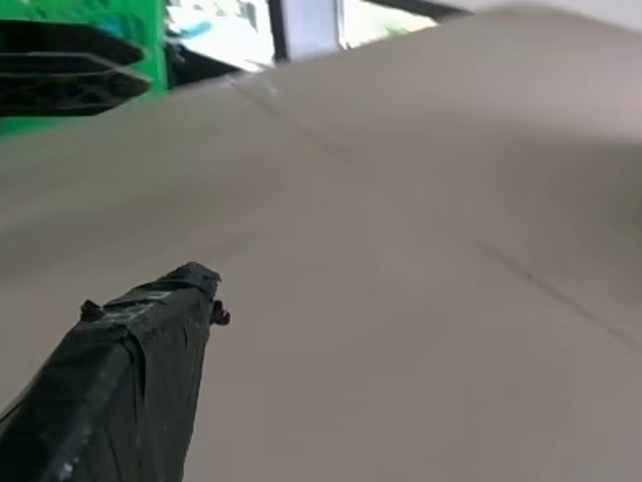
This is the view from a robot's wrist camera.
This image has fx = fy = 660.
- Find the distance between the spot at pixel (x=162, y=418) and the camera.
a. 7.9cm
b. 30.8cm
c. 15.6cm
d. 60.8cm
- a.
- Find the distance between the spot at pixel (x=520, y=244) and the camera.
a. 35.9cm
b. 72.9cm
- a.
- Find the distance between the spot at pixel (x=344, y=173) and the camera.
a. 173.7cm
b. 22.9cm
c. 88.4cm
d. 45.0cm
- d.
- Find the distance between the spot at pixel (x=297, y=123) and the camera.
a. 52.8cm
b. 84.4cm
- a.
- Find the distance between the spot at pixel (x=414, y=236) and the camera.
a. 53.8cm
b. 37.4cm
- b.
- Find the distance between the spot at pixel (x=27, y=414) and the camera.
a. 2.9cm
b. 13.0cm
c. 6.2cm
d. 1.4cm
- c.
